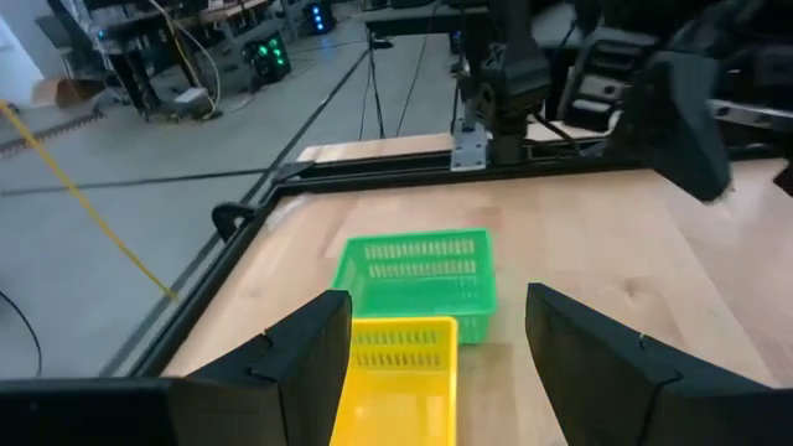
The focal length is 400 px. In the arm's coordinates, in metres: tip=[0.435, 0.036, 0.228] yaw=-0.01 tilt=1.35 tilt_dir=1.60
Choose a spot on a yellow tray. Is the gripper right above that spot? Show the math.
Yellow tray: at (398, 406)
Going straight down, the gripper lands: below the picture
Gap right in the picture ≈ -0.053 m
Gap up in the picture ≈ 0.114 m
Picture right, in the arm's axes = (cos(yaw), sin(yaw)) = (cos(-0.01), sin(-0.01)) = (1.000, -0.010)
Picture up, in the arm's axes = (-sin(yaw), cos(yaw)) = (0.010, 1.000)
Move = gap right × picture right + gap up × picture up = -0.053 × (1.000, -0.010) + 0.114 × (0.010, 1.000) = (-0.052, 0.115) m
Goal = tip + move = (0.435, 0.036) + (-0.052, 0.115) = (0.383, 0.151) m
Distance to move = √((-0.052)² + 0.115²) = 0.126 m
Lined up (within 0.02 m)? 0.126 ≥ 0.02, so no
